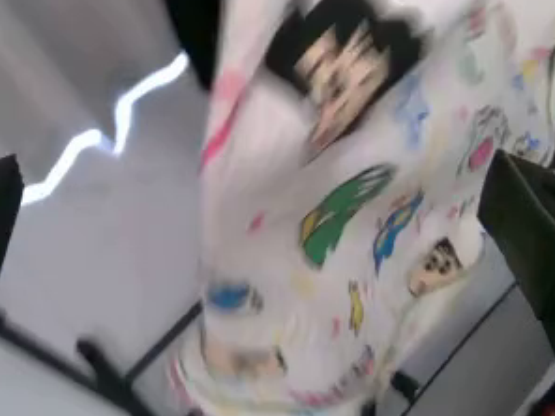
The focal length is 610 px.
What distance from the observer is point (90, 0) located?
1.31 meters

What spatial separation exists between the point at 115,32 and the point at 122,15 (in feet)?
0.15

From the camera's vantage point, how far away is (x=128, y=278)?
1237 millimetres

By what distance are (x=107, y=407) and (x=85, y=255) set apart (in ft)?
1.11

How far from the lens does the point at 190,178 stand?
133.1cm

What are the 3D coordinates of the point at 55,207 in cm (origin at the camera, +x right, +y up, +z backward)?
(-51.8, 0.2, -137.0)

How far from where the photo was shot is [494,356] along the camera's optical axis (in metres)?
0.78

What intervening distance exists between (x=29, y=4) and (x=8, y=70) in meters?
0.15

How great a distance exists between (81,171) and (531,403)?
3.462ft

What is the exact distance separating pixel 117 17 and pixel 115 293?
0.64 m

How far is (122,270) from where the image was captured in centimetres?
124.9

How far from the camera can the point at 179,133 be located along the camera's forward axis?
1408 mm

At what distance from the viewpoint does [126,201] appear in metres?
1.34

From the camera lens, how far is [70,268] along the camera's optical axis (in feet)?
4.18

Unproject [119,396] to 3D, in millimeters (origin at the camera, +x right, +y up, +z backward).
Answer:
(-286, -339, -1077)

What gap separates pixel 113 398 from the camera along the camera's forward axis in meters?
0.97

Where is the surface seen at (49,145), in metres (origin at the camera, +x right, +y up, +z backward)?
(-0.562, 0.154, -1.444)
